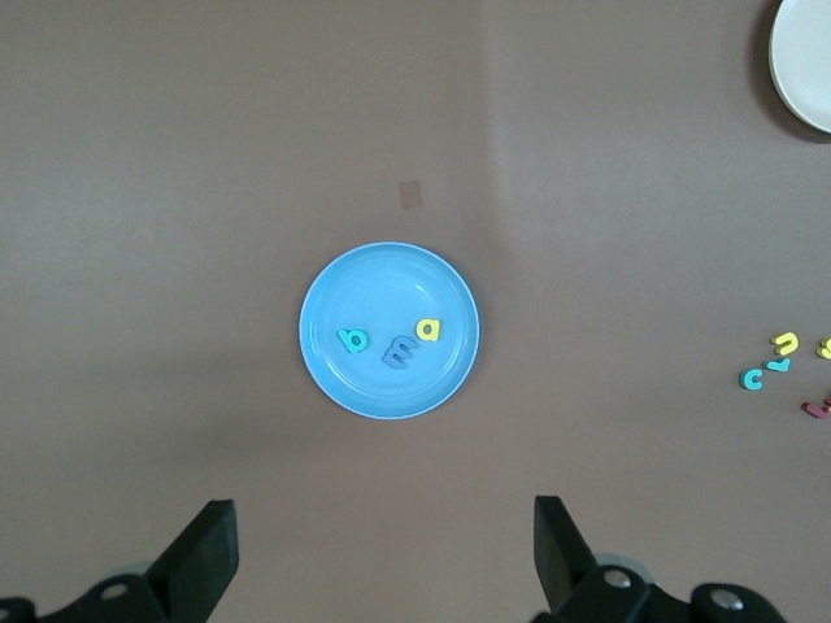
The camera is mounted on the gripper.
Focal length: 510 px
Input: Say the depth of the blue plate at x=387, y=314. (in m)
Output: approx. 0.573 metres
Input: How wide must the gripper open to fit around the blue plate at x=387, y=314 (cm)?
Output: approx. 19.7 centimetres
